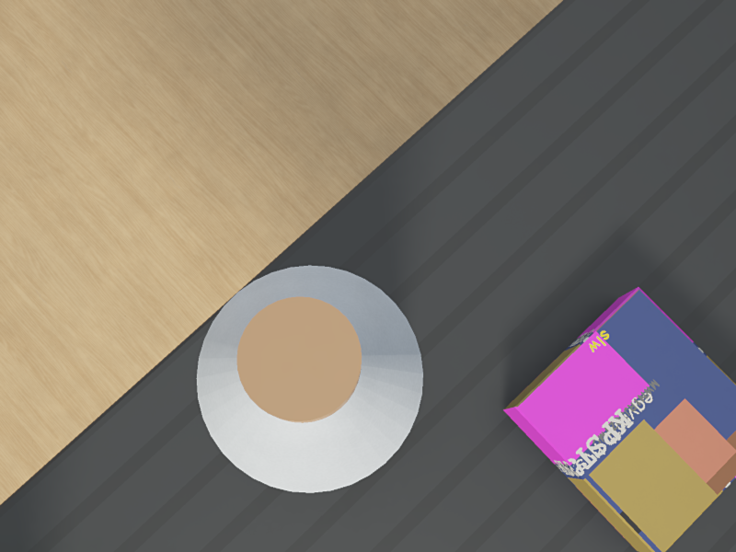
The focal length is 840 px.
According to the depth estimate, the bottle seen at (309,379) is 20 cm from the camera.
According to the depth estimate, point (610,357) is 35 cm from the camera.
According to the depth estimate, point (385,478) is 36 cm from the camera.
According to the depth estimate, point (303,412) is 20 cm from the camera.
